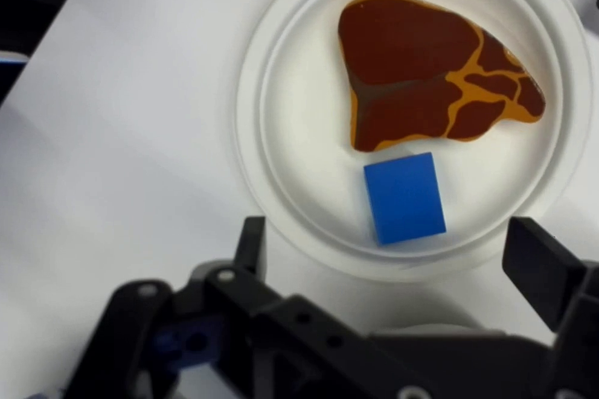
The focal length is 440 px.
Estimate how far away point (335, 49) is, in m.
0.20
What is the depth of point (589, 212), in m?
0.22
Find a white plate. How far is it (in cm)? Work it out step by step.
Location: (503, 171)
Edge pixels: (235, 122), (589, 122)
Span in pixels = 589 − 235 = 354 px
True span ≈ 16.4 cm
Distance from the camera = focal length × true span ÷ span in pixels = 440 × 16.4 ÷ 354 = 20.4 cm
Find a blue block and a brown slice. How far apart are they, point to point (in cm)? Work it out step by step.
Blue block: at (401, 179), depth ≈ 20.3 cm
Brown slice: at (441, 82), depth ≈ 20.0 cm
Offset in the image plane ≈ 4.7 cm
Depth offset = 20.3 − 20.0 = 0.3 cm
Straight-line distance = √(offset in the image plane² + depth offset²) = √(4.7² + 0.3²) = 4.7 cm
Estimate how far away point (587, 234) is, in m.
0.22
